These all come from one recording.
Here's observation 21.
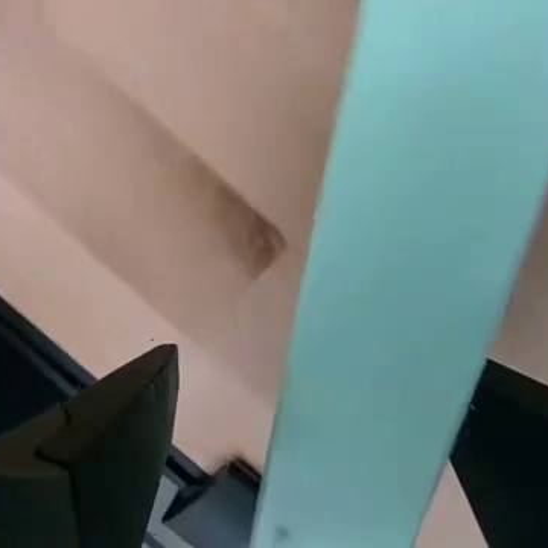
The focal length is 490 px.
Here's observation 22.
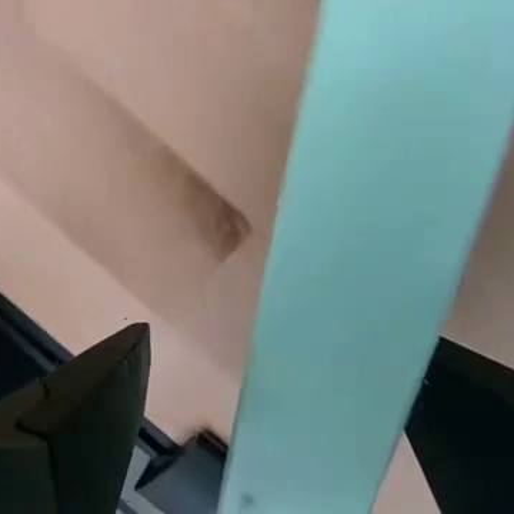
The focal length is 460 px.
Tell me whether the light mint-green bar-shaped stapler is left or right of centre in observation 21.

Right

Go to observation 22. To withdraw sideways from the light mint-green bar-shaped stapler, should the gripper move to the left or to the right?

Left

